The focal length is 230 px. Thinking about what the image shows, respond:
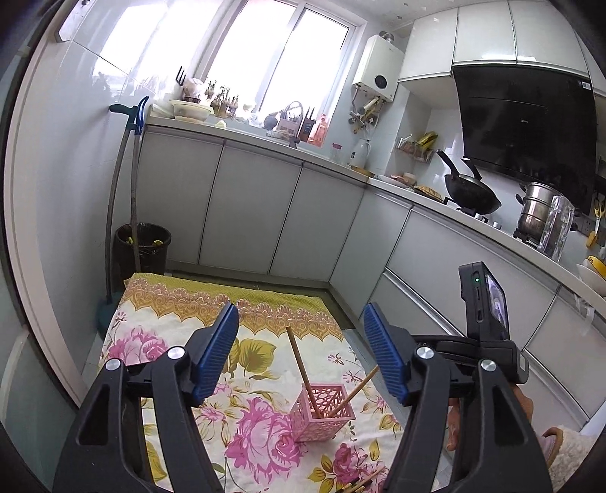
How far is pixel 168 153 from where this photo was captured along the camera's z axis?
87.2cm

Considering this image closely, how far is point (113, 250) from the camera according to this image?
734 millimetres

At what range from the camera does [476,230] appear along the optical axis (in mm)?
641

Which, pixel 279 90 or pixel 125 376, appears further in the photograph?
pixel 279 90

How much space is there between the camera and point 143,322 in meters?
0.41

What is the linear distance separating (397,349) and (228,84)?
6.122ft

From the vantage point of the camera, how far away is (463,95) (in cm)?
89.2

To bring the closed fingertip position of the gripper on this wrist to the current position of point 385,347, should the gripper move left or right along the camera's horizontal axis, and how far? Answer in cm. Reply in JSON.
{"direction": "right", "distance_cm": 3.7}

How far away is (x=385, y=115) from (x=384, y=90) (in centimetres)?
21.6

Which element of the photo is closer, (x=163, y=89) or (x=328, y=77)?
(x=163, y=89)

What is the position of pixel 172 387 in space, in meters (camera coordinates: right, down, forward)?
(-0.045, 0.048, 0.061)

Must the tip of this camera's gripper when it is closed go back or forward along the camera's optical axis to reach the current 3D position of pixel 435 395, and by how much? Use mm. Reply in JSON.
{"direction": "back", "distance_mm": 73}

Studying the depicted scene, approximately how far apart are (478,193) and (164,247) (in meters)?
1.38

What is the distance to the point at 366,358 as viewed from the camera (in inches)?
40.18

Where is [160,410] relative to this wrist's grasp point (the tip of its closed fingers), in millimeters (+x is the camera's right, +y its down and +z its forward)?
(-45, 17, -80)

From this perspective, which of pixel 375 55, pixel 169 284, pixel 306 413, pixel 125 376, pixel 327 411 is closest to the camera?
pixel 125 376

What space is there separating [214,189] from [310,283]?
81.0cm

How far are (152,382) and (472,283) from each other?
23.6 cm

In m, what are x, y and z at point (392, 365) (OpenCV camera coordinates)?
(0.037, 0.048, 0.082)

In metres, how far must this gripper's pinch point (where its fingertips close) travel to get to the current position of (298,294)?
1.28

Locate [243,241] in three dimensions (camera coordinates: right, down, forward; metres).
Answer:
(-0.311, -0.033, 1.191)

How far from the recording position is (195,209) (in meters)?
1.03

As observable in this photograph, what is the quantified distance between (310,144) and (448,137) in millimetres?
1053

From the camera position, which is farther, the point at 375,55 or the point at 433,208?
the point at 375,55

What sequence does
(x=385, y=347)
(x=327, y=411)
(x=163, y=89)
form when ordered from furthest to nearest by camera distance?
(x=163, y=89)
(x=327, y=411)
(x=385, y=347)

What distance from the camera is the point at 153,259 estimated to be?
2.545ft

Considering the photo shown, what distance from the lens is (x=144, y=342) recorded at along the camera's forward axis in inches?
14.63
